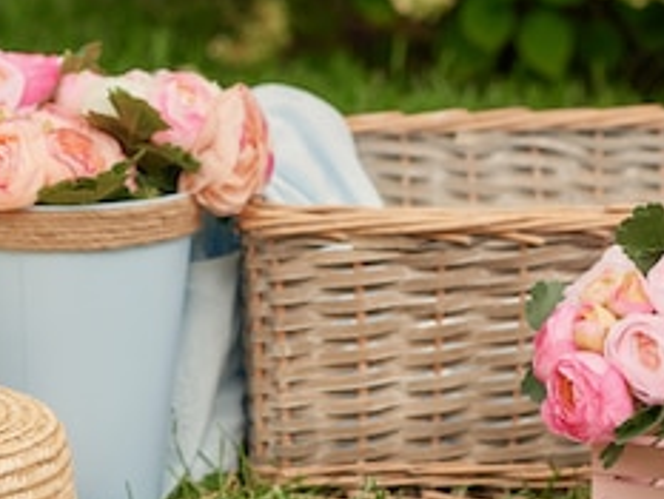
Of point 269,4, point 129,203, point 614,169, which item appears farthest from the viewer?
point 269,4

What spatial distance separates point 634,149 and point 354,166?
0.42 meters

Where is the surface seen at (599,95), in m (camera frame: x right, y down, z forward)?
(0.53, -0.30, 4.54)

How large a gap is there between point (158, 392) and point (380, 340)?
10.1 inches

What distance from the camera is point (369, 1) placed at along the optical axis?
470cm

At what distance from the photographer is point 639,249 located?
7.55 feet

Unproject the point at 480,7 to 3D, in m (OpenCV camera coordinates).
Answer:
(0.29, -0.48, 4.55)

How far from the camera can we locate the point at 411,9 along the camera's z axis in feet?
14.5

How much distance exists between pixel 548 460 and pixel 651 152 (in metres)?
0.63

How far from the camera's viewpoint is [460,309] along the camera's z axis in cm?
260

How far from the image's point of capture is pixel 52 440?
2.23m

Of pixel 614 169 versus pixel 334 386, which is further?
pixel 614 169

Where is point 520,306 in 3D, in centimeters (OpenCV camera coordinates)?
(21, 6, 261)

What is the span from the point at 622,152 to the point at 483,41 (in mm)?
1413

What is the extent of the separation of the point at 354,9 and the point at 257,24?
0.28 m

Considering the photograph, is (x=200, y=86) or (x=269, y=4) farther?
(x=269, y=4)

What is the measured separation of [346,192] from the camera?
2944 mm

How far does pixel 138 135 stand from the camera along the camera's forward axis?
2551mm

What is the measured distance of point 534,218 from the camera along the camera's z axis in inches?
100

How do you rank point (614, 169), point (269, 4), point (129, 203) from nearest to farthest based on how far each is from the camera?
1. point (129, 203)
2. point (614, 169)
3. point (269, 4)

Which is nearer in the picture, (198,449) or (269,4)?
(198,449)

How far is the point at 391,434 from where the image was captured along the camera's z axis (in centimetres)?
265

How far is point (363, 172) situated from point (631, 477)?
2.77ft
